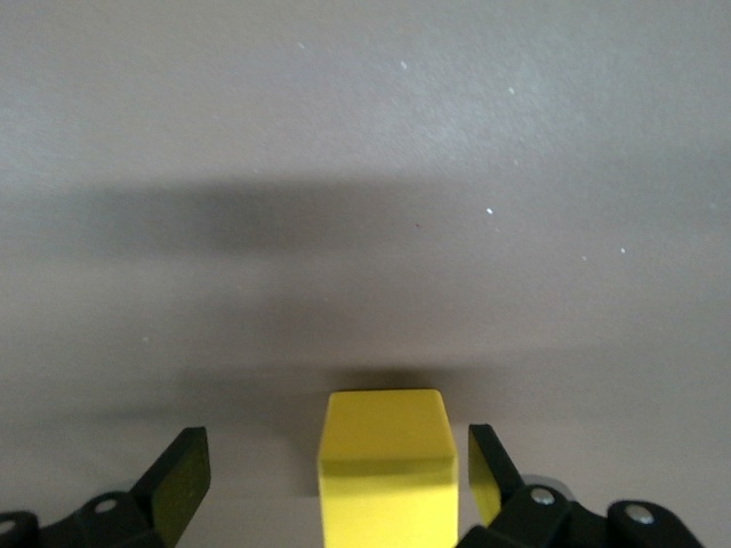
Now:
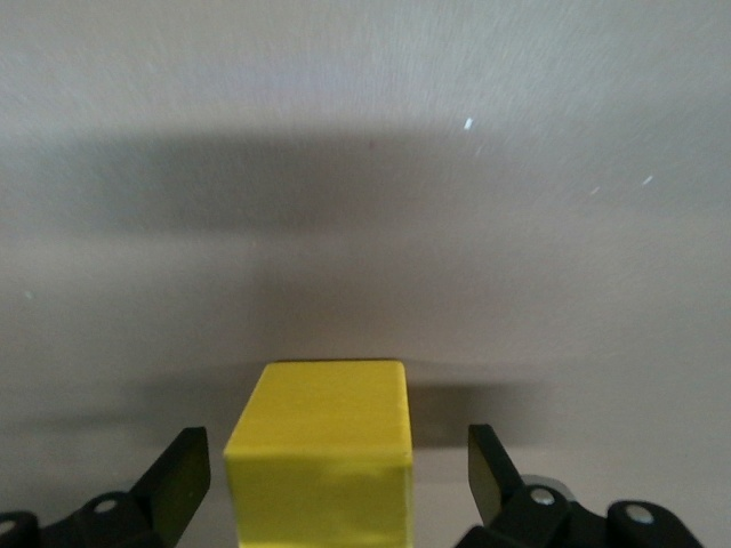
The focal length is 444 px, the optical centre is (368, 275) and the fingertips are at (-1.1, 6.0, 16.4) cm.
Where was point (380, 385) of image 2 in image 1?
[425, 408]
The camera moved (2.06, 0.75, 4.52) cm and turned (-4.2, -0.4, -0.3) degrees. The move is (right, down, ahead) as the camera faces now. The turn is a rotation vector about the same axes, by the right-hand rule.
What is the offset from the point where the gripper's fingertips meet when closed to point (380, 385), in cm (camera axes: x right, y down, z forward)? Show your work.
Same point in image 1: (425, 408)
Lens distortion: small
With the camera's turn undone = (425, 408) rotated by (4.2, 0.4, 0.3) degrees = (426, 374)
Disparity in x = 426 - 380 = 46 px
Pixels from centre = 426 - 368 = 58 px
Depth = (focal length * move right - pixels from centre * move ahead) / disparity = (444 * 2.06 - 58 * 4.52) / 46 = (914.64 - 262.16) / 46 = 652.48 / 46 = 14.2 cm
Right of the camera = (x - centre x) * depth / focal length = (380 - 368) * 14.2 / 444 = 0.4 cm
Down from the camera = (y - centre y) * depth / focal length = (385 - 275) * 14.2 / 444 = 3.5 cm
Offset = (right, down, depth) - fingertips = (0.4, 3.5, 14.2) - (-1.1, 6.0, 16.4) = (1.5, -2.5, -2.2) cm
Between the fingers? no
